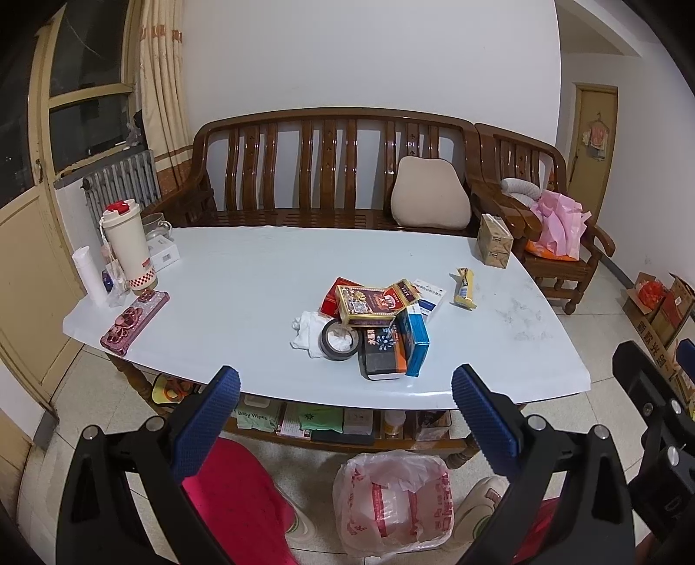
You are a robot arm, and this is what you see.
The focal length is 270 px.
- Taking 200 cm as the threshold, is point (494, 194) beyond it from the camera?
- no
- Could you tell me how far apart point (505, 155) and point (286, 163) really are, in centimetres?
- 130.0 cm
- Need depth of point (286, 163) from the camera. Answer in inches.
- 54.9 in
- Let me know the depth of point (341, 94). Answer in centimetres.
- 117.0 cm
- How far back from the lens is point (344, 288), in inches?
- 14.1 in
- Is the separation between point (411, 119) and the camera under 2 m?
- yes
